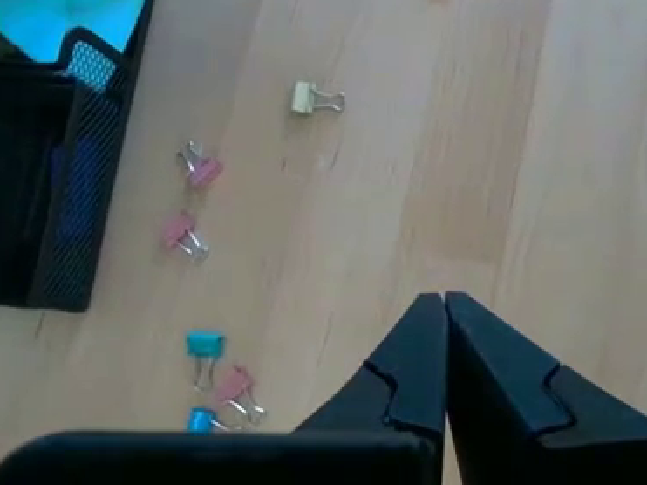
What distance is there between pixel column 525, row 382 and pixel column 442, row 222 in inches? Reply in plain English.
Roughly 7.5 inches in a straight line.
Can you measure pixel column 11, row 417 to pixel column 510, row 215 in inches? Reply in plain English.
9.9 inches or so.
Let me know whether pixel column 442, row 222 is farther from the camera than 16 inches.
no
